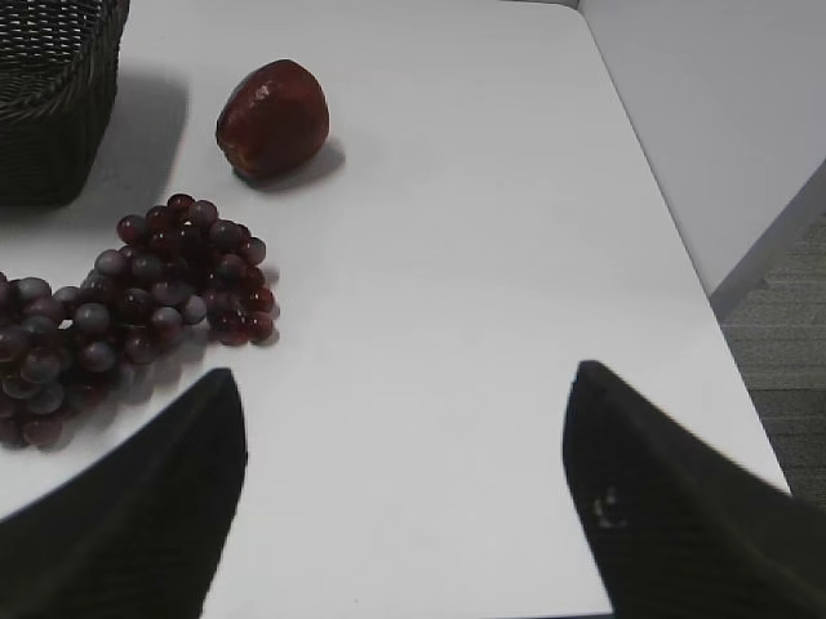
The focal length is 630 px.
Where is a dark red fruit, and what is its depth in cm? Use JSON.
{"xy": [272, 116], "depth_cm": 45.2}
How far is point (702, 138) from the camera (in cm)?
48.2
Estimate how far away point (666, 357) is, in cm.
42.2
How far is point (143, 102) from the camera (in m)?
0.542
